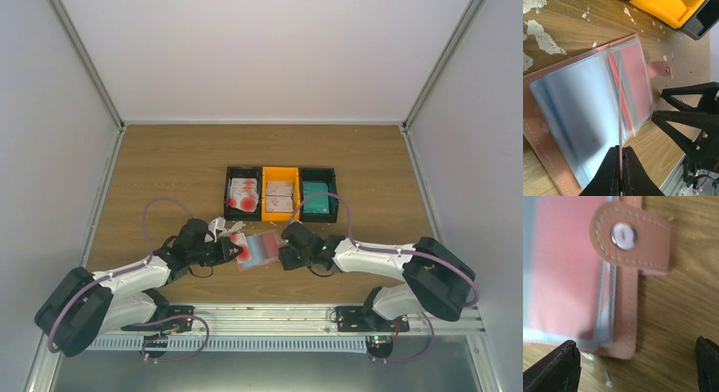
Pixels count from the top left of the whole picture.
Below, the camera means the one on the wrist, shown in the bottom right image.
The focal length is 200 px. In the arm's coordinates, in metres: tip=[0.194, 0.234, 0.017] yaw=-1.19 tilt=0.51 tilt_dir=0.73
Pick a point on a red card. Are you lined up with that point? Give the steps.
Red card: at (564, 235)
Going straight down, the gripper lands at: (640, 347)
Gap right in the image ≈ -0.037 m
Gap up in the image ≈ 0.057 m
Image right, in the arm's axes = (cos(yaw), sin(yaw)) = (cos(-1.19), sin(-1.19)) = (0.372, -0.928)
Image up, in the arm's axes = (-sin(yaw), cos(yaw)) = (0.928, 0.372)
Move = gap right * image right + gap up * image up = -0.037 * (0.372, -0.928) + 0.057 * (0.928, 0.372) = (0.039, 0.056) m
Goal = tip + move = (0.194, 0.234) + (0.039, 0.056) = (0.233, 0.290) m
Length of the move = sqrt(0.039^2 + 0.056^2) = 0.068 m
Lined up (within 0.02 m)? 0.068 >= 0.02, so no
